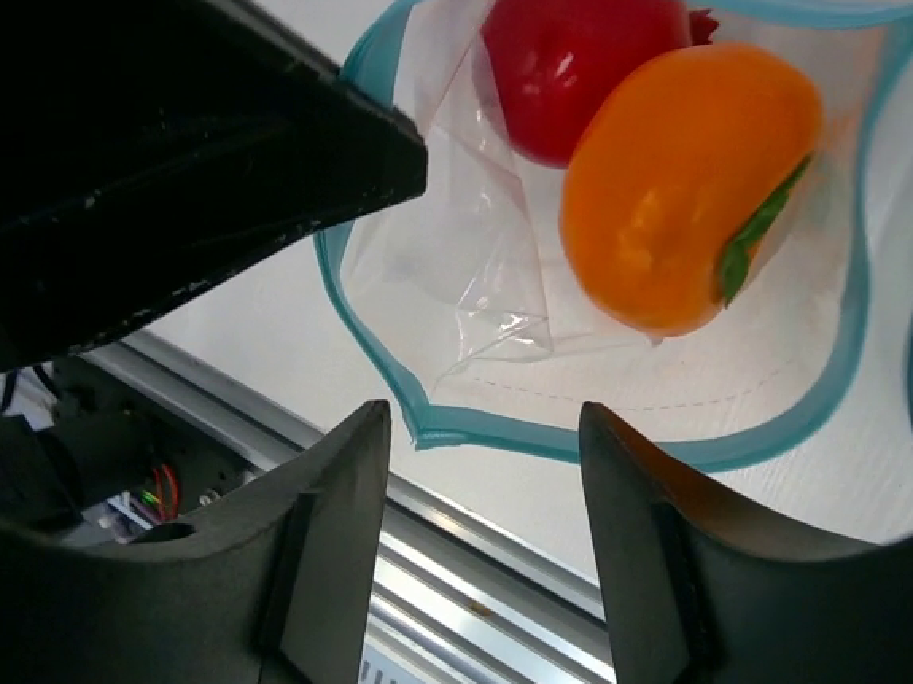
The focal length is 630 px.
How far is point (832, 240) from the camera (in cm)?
24.5
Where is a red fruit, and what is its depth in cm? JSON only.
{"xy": [563, 42], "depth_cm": 19.3}
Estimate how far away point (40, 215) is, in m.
0.086
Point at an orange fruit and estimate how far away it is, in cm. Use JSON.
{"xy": [686, 163], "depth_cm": 15.5}
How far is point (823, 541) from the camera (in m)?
0.068
